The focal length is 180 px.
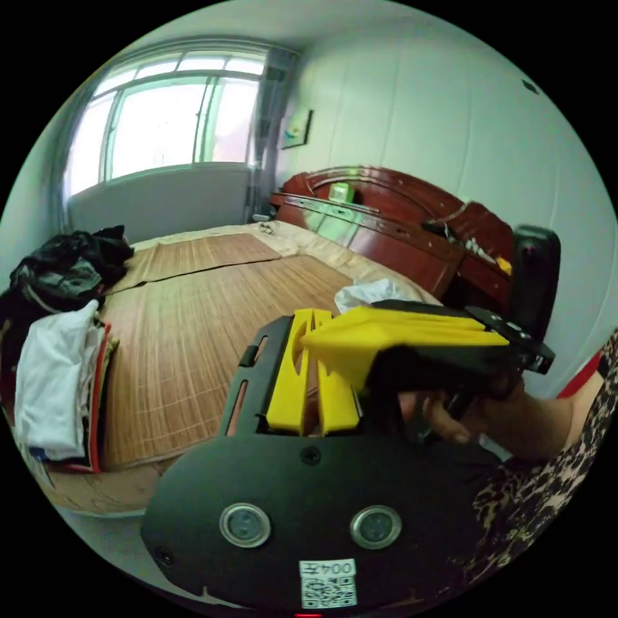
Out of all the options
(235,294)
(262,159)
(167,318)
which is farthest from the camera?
(262,159)

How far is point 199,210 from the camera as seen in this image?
1731 millimetres

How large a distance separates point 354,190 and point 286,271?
896 mm

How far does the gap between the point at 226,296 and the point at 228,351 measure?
27.1 cm

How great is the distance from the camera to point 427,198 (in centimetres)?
78.5

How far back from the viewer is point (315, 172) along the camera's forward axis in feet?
4.662

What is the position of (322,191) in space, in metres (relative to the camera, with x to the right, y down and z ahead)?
(0.105, -1.097, 1.399)

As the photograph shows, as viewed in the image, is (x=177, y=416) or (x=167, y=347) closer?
(x=177, y=416)

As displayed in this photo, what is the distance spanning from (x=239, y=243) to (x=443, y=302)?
1.265 m

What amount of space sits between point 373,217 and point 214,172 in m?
2.011

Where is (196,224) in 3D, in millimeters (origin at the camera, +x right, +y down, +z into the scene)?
(-1404, -1092, 1789)

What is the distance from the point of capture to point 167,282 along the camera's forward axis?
2.089 feet

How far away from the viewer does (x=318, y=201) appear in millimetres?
1292

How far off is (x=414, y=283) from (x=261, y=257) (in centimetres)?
82.5

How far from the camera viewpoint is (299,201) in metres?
1.464

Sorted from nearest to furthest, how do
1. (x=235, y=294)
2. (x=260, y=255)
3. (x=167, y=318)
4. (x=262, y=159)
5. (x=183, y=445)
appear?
1. (x=183, y=445)
2. (x=167, y=318)
3. (x=235, y=294)
4. (x=260, y=255)
5. (x=262, y=159)

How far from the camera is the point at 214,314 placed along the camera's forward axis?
0.536 metres

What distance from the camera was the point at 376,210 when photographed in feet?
3.506

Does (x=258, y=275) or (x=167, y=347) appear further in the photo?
(x=258, y=275)

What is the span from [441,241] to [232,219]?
232.6 cm

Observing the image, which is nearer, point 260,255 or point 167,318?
point 167,318

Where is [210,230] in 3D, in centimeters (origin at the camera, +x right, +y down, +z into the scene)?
(-90.4, -75.6, 137.4)

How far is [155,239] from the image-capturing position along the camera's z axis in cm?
108.3
